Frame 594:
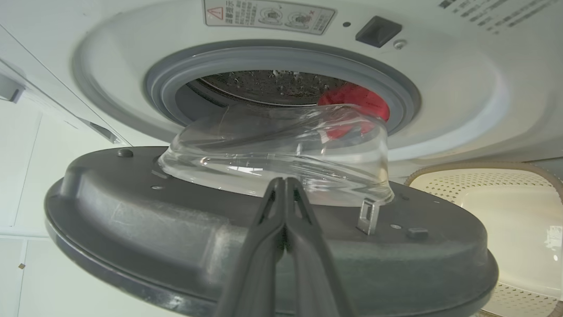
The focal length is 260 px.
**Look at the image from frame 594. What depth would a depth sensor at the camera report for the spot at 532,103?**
Roughly 18.7 centimeters from the viewpoint.

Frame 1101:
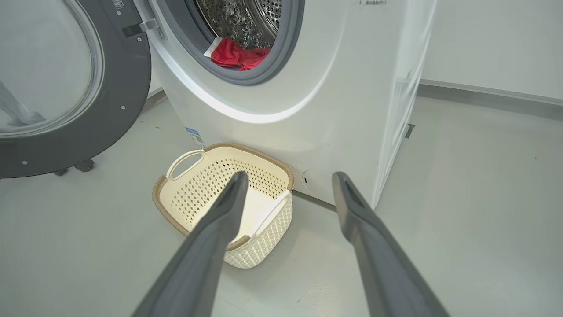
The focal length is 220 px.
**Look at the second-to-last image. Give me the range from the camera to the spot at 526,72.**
I'd estimate 15.6 centimeters.

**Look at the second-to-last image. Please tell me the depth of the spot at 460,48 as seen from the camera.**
Around 15.1 centimeters.

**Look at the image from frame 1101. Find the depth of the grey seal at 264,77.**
38.6 centimeters or so.

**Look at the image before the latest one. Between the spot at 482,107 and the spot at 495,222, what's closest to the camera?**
The spot at 482,107 is nearer the lens.

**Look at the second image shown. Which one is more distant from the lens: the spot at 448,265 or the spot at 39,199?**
The farther one is the spot at 39,199.

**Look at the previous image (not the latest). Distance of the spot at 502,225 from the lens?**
Roughly 44.8 centimeters.

